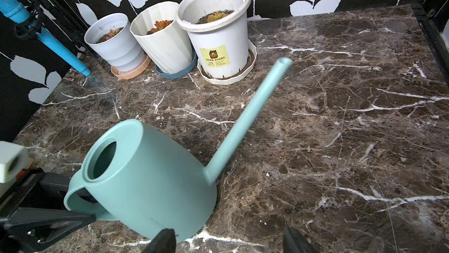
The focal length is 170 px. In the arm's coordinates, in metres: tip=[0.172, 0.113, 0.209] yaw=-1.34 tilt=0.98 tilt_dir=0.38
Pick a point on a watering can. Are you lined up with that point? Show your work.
Watering can: at (150, 185)
Going straight down, the gripper lands at: (254, 237)
Gap right in the picture ≈ -0.104 m
Gap up in the picture ≈ 0.047 m
Picture right, in the arm's axes = (cos(yaw), sin(yaw)) = (cos(-1.34), sin(-1.34)) = (0.229, -0.973)
Picture up, in the arm's axes = (-sin(yaw), cos(yaw)) = (0.973, 0.229)
Move = gap right * picture right + gap up * picture up = -0.104 * (0.229, -0.973) + 0.047 * (0.973, 0.229) = (0.022, 0.112) m
New position = tip + move = (0.172, 0.113) + (0.022, 0.112) = (0.194, 0.225) m
Distance to move = sqrt(0.022^2 + 0.112^2) = 0.114 m
Lined up (within 0.02 m)? 0.114 >= 0.02, so no
